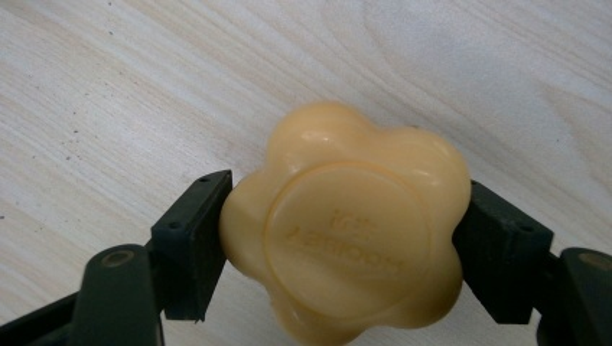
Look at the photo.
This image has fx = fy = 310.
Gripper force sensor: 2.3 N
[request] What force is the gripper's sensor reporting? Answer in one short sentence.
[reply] The gripper force sensor reads 2.3 N.
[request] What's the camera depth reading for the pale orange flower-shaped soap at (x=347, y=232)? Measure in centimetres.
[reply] 7.0
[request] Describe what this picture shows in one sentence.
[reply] A pale orange, flower-shaped object that looks like a bar of soap is held between two black gripper fingers above a light wood-grain surface.
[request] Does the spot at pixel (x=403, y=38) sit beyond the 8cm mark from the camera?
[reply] yes
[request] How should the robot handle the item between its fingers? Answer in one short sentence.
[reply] Grip it gently but firmly, since its smooth, rounded sides could slip or get dented.
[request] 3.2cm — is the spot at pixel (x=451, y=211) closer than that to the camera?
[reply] no
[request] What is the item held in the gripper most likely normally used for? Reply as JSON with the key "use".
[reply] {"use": "washing hands or body"}
